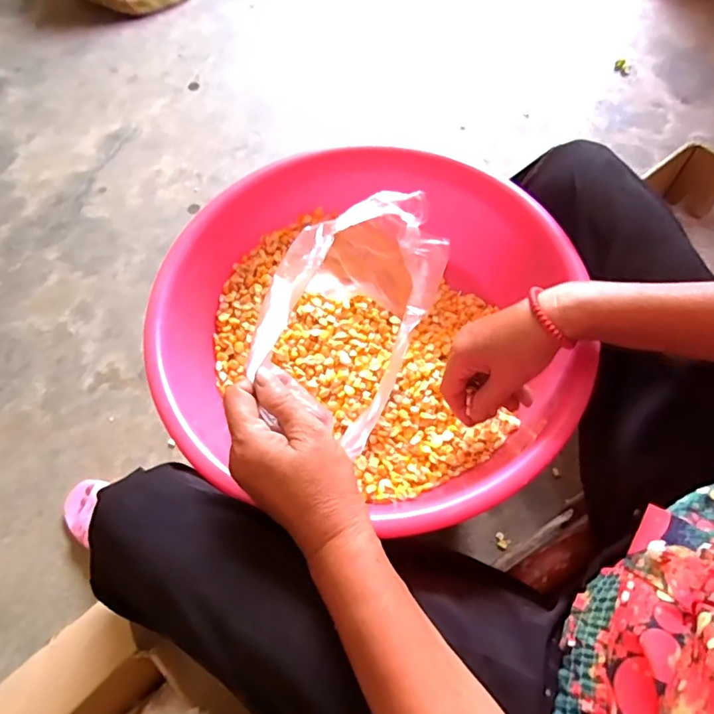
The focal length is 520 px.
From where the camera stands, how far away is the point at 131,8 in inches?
51.74

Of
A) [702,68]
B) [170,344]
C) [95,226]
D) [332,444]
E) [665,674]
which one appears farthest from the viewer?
[702,68]

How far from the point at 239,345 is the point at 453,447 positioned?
22.7 cm

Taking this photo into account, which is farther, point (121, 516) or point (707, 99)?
point (707, 99)

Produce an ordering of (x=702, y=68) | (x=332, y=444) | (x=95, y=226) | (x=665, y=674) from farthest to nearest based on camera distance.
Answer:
(x=702, y=68)
(x=95, y=226)
(x=332, y=444)
(x=665, y=674)

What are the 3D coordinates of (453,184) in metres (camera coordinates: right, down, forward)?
(0.094, -0.169, 0.507)

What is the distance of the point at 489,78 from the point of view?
1.157 m

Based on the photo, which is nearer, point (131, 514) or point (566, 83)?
point (131, 514)

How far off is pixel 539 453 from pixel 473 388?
0.316ft

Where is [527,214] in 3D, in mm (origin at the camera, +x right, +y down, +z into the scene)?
(155, -130, 474)

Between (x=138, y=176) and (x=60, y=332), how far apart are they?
15.15 inches

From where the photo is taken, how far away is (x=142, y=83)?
4.042 feet

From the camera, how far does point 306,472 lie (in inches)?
12.05

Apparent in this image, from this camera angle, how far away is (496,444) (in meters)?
0.459

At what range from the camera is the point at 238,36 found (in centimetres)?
132.5

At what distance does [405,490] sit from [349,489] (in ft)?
0.520

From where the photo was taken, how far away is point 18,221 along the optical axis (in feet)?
3.364

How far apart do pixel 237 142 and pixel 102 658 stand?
3.191 ft

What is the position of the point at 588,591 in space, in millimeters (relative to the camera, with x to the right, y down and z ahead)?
(150, 152, 337)

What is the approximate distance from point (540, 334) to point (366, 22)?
1.266 meters

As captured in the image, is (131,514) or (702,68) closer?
(131,514)

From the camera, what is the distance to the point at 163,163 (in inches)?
43.35

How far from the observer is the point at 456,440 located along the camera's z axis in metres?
0.479
